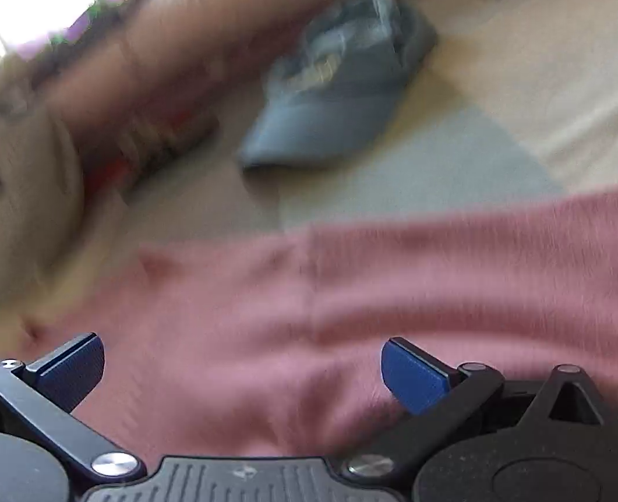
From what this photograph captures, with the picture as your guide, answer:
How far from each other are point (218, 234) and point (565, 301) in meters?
0.26

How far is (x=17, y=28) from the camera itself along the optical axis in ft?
6.18

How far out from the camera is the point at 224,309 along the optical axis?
0.26m

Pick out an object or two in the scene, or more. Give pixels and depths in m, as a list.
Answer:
- grey cushion [14,211]: 0.484 m

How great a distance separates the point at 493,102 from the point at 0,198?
61.9 cm

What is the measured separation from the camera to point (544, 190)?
0.685 feet

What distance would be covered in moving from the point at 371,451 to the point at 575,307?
130 millimetres

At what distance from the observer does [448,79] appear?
33.3 cm

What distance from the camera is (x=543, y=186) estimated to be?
211 mm

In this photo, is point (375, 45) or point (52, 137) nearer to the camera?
point (375, 45)

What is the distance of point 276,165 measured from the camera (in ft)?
1.24

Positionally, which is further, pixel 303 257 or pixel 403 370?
pixel 303 257

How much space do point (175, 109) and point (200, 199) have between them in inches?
11.89

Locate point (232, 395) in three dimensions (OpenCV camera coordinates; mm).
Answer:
(-36, 71, 201)

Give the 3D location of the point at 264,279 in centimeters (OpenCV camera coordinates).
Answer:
(-2.6, 1.7, 25.6)

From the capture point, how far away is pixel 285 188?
0.34 metres

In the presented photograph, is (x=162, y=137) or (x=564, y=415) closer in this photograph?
(x=564, y=415)

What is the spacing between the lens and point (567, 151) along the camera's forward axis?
0.22 metres
